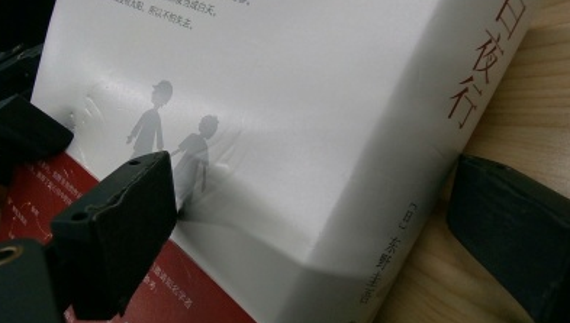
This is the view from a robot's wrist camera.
The camera is separated from the spot at pixel (387, 44) by three inches.
The spot at pixel (190, 202) is at a depth of four inches.
From the camera's viewpoint, the closer of the spot at pixel (505, 144) and the spot at pixel (125, 183) is the spot at pixel (125, 183).
The camera sees the spot at pixel (475, 249) at a depth of three inches.
The spot at pixel (229, 193) sits three inches from the camera.
